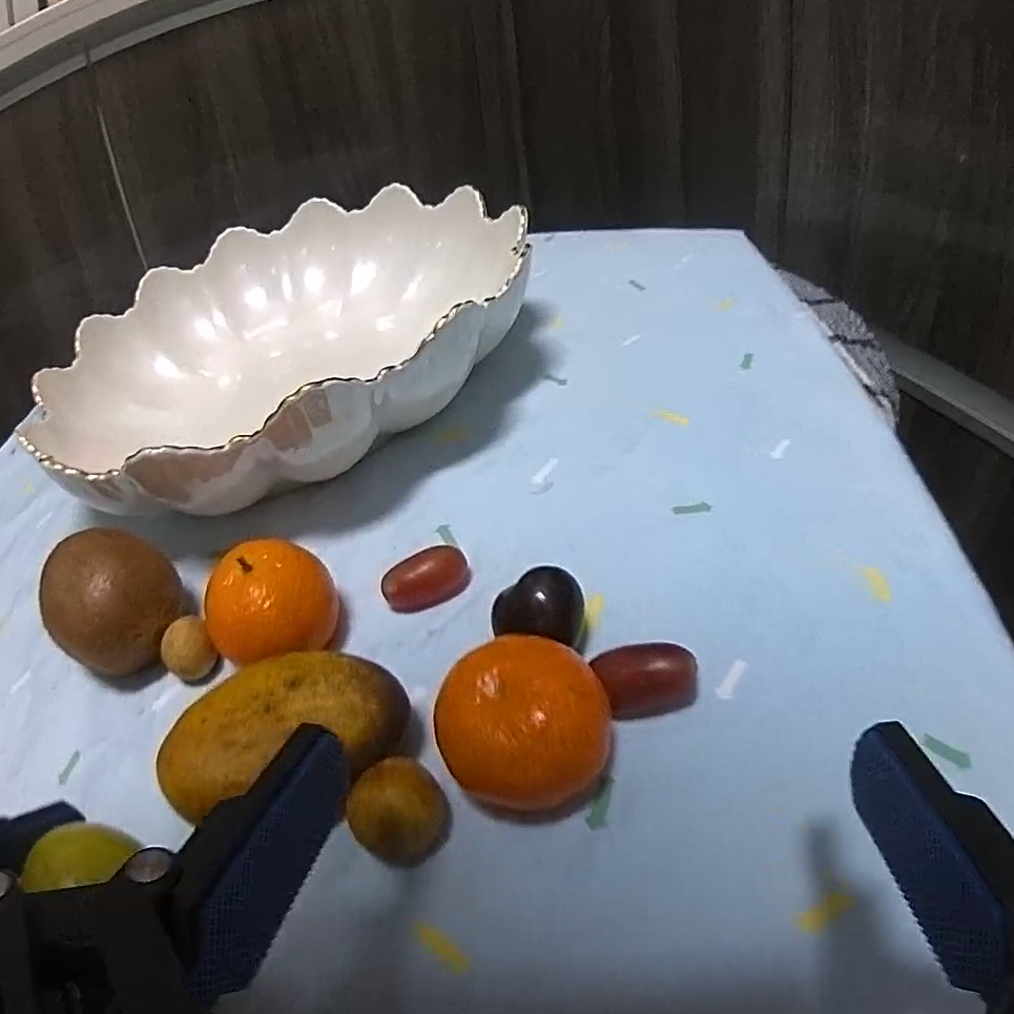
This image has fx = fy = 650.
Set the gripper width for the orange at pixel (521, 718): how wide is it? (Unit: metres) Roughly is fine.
about 0.04 m
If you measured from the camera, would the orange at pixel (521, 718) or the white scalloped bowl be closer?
the orange
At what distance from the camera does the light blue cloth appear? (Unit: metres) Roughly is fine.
about 0.12 m
